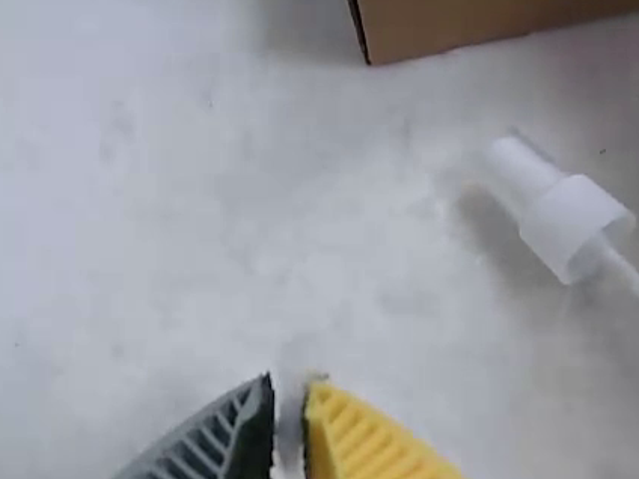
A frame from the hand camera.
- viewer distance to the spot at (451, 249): 19.4 centimetres.
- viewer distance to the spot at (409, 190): 20.6 centimetres.
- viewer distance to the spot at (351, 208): 20.6 centimetres.
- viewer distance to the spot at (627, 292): 17.8 centimetres.
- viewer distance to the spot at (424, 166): 20.9 centimetres.
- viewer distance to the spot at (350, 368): 18.3 centimetres.
